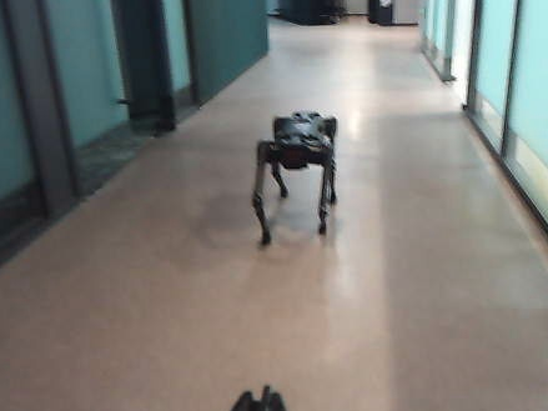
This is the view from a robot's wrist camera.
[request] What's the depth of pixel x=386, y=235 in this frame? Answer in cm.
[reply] 269.2 centimetres
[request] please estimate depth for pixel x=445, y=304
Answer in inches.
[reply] 82.8 inches
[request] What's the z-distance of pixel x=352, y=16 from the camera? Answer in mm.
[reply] 7706 millimetres
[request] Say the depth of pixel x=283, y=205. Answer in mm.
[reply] 3079 millimetres
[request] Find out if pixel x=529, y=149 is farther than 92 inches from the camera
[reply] Yes
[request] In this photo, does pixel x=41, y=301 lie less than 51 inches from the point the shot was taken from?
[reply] No
